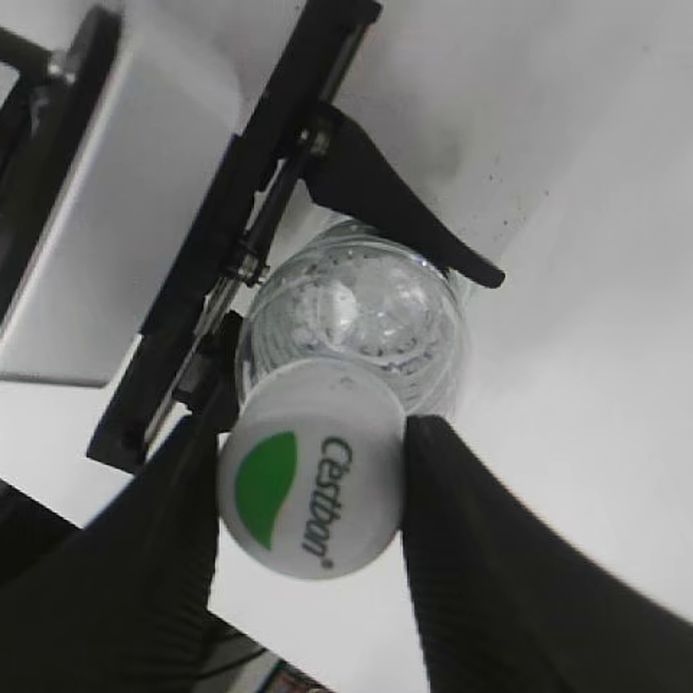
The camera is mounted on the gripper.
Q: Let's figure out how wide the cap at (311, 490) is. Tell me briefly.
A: Around 29mm, I'd say.
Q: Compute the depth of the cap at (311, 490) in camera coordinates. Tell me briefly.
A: Around 110mm.
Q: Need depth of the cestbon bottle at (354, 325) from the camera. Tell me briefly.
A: Somewhere near 175mm.
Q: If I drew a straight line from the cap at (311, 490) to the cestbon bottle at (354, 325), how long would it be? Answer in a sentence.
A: My estimate is 70mm.
